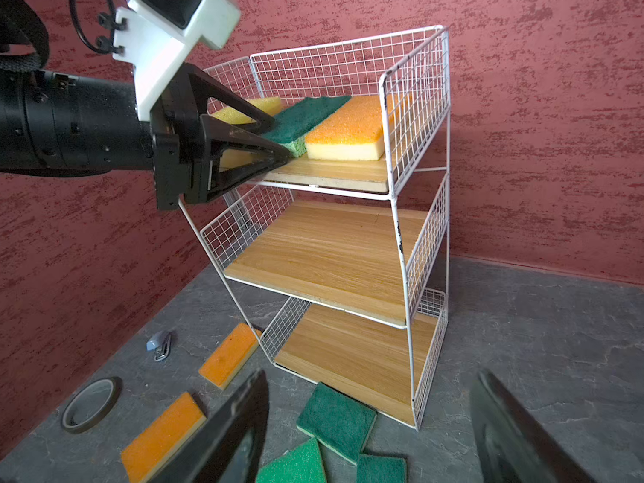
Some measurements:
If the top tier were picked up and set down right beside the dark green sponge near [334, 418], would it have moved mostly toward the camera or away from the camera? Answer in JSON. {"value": "away from the camera"}
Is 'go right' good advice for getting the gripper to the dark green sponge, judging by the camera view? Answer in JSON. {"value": "no"}
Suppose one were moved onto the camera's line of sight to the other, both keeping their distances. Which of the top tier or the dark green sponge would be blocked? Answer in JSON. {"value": "the dark green sponge"}
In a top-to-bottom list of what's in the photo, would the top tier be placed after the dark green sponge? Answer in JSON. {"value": "no"}
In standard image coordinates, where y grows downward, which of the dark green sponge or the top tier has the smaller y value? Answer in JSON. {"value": "the top tier"}
